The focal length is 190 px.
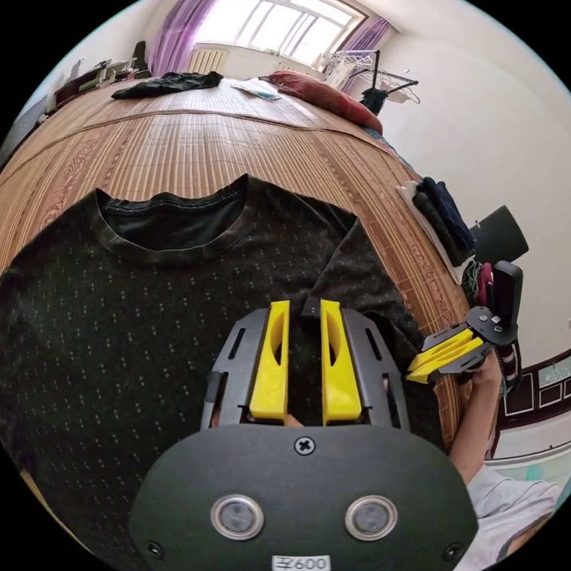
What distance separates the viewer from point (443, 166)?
1.55m

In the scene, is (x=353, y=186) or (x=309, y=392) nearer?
(x=309, y=392)

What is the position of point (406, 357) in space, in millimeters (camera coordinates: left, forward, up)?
(-152, 197, -89)

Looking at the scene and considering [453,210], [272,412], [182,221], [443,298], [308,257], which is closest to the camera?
[272,412]

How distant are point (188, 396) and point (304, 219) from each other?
0.26 meters

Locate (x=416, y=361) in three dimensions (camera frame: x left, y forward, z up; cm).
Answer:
(-16.9, 19.5, -9.7)

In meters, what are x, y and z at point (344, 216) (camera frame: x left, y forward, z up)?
(-0.094, 0.290, 0.114)

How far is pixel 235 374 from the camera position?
73 mm

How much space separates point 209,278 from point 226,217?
8.5cm

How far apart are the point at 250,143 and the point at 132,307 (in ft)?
1.17

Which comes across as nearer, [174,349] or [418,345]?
[174,349]

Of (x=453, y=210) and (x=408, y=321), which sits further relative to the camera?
(x=453, y=210)

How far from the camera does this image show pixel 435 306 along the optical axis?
30.3 cm

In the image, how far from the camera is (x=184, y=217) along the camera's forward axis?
0.19 m

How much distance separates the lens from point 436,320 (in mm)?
290

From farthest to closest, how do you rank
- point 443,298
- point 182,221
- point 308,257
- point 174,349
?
point 443,298 → point 308,257 → point 182,221 → point 174,349

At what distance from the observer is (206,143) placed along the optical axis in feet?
0.90

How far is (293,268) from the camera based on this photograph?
226 mm

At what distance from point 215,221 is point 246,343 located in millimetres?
174

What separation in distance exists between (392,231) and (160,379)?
440 millimetres

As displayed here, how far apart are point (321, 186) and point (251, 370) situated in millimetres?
363

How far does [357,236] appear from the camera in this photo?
0.27 m

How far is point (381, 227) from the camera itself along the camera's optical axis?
349 mm
